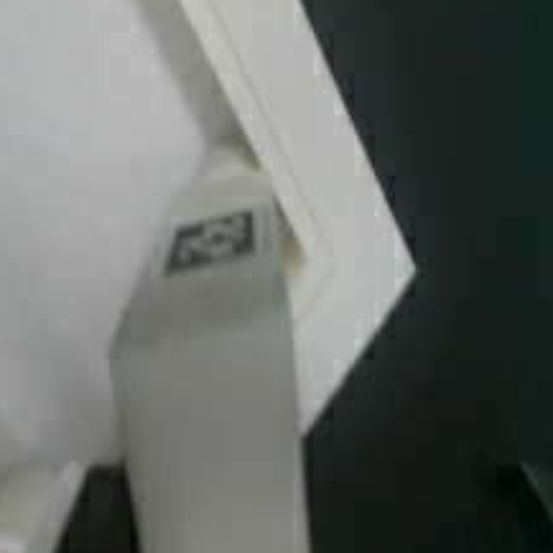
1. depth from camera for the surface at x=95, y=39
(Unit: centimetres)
Approximately 14.2 centimetres.
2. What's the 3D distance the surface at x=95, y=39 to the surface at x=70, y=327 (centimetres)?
Best guess: 6.4 centimetres.
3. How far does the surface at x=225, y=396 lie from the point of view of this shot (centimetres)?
I'd say 6.7 centimetres.
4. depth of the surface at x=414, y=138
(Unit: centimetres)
Approximately 16.0 centimetres.
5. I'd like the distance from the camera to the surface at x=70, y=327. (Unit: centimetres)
The surface at x=70, y=327 sits about 16.1 centimetres away.
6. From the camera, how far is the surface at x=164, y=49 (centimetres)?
Estimated at 14.4 centimetres.
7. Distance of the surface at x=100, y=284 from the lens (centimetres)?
That's 15.8 centimetres.
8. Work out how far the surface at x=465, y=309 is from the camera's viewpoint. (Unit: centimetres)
That's 17.7 centimetres.
